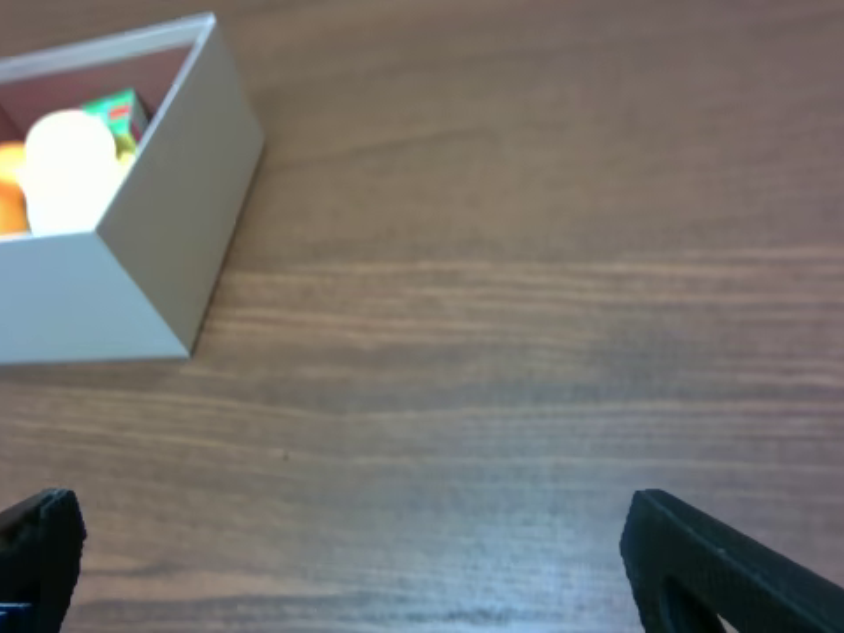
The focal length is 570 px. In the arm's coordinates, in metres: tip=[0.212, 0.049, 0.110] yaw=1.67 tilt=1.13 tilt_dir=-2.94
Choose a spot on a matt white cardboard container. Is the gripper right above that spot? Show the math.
Matt white cardboard container: at (94, 296)
Spot straight below the gripper: below the picture
Offset right in the picture ~ -0.136 m
Offset up in the picture ~ 0.139 m
Picture right, in the arm's axes = (cos(yaw), sin(yaw)) = (cos(1.67), sin(1.67)) = (-0.099, 0.995)
Picture up, in the arm's axes = (-sin(yaw), cos(yaw)) = (-0.995, -0.099)
Move = offset right * picture right + offset up * picture up = -0.136 * (-0.099, 0.995) + 0.139 * (-0.995, -0.099) = (-0.125, -0.149) m
Goal = tip + move = (0.212, 0.049) + (-0.125, -0.149) = (0.087, -0.100) m
Length of the move = sqrt((-0.125)**2 + (-0.149)**2) = 0.194 m
Lined up (within 0.02 m)? 0.194 >= 0.02, so no
